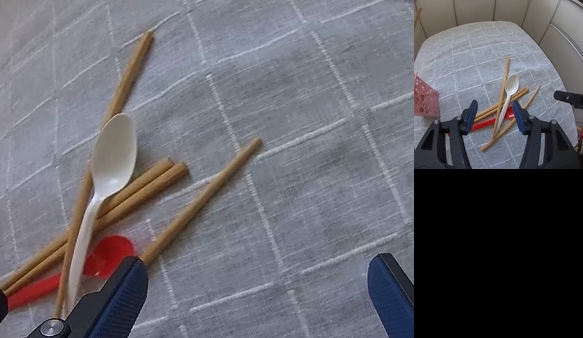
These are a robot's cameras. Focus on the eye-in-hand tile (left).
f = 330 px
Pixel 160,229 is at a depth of 19.7 centimeters.
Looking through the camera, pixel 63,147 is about 24.6 centimeters away.
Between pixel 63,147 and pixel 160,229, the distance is 11.1 centimeters.
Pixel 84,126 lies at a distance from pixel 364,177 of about 19.7 centimeters.
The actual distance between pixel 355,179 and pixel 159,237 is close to 11.6 centimeters.
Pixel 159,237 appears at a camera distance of 19.4 centimeters.
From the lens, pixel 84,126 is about 24.3 centimeters away.
